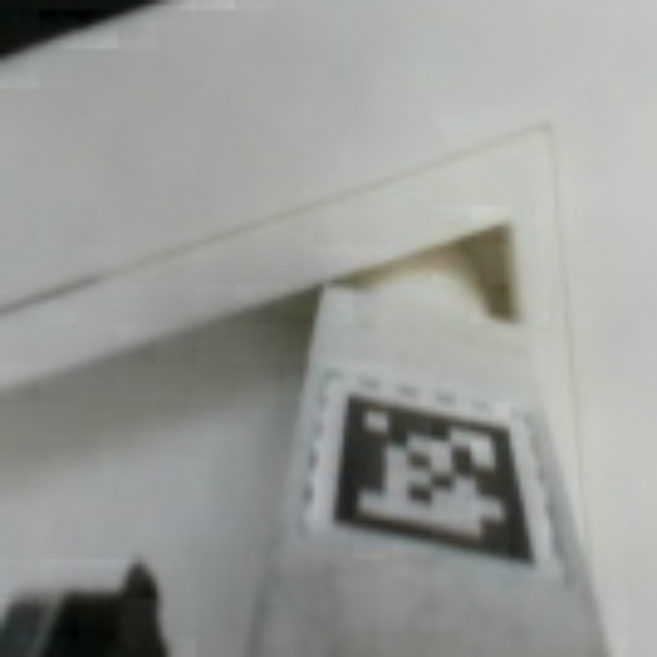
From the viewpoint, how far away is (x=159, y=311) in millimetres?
118

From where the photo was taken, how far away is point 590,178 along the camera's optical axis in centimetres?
10.8

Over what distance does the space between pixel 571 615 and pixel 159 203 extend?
0.07 m

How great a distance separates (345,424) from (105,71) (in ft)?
0.18

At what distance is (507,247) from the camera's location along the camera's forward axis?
11.3cm

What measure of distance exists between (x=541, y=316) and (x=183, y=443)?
0.07 metres

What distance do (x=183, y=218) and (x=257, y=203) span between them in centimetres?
1.1

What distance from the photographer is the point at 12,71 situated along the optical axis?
0.375 feet

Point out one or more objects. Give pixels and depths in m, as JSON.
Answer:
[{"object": "large white panel", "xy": [188, 164], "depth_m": 0.114}, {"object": "leg", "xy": [433, 507], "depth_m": 0.071}]

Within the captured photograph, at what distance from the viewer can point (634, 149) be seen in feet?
0.35

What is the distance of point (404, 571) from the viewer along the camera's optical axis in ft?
0.21

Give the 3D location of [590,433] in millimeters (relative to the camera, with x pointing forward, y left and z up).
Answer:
(115, -39, -9)

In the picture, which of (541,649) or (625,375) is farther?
(625,375)

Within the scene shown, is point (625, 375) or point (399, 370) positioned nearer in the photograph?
point (399, 370)

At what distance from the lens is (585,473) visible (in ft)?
0.38

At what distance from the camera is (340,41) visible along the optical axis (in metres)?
0.11

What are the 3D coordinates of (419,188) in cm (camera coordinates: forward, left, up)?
(11.1, -1.3, 1.1)

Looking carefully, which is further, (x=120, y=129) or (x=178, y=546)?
(x=178, y=546)
